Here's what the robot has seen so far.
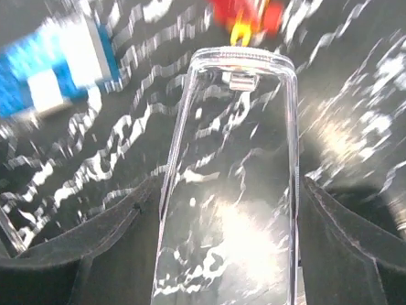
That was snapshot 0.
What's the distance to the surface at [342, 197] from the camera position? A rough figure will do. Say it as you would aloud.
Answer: Three hundred thirty-two millimetres.
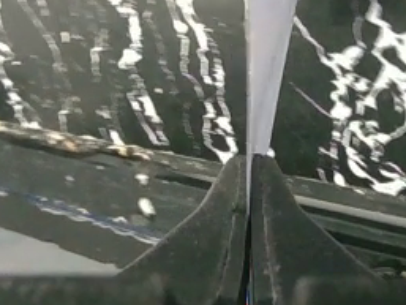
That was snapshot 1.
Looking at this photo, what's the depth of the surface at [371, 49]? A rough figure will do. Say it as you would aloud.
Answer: Three hundred twelve millimetres.
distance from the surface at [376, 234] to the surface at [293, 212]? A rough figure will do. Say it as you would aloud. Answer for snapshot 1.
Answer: Two hundred ninety-six millimetres.
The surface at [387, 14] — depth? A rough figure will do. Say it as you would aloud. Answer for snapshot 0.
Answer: Three hundred fifteen millimetres.
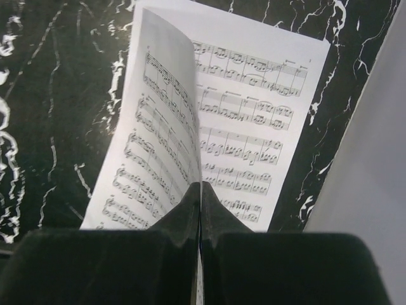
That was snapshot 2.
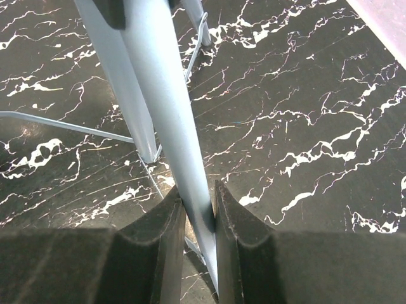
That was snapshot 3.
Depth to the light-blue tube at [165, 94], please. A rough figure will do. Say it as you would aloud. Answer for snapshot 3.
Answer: Seventy-one millimetres.
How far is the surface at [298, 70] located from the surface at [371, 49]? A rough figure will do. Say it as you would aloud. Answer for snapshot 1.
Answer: Fifty millimetres.
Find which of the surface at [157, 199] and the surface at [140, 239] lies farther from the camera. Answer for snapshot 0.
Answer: The surface at [157, 199].
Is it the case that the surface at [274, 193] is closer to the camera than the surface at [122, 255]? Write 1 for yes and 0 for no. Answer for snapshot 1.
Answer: 1
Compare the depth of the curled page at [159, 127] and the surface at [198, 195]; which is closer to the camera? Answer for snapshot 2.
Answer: The surface at [198, 195].
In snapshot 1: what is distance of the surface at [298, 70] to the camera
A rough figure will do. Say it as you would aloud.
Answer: Three hundred forty-nine millimetres.
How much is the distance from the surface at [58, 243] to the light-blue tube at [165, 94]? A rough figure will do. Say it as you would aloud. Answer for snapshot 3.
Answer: Forty-nine millimetres.
